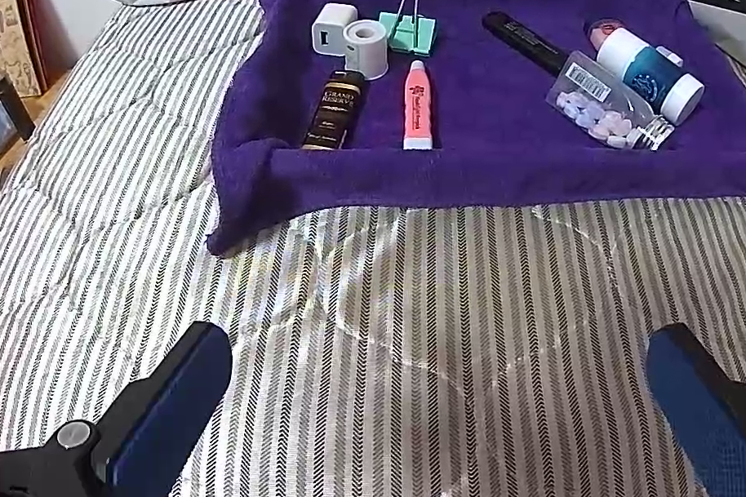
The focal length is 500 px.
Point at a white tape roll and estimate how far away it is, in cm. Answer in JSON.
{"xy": [363, 38], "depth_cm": 31.2}
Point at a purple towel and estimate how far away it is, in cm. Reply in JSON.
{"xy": [486, 108], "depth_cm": 31.9}
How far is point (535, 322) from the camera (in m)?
0.232
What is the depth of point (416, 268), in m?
0.248
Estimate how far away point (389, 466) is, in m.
0.183
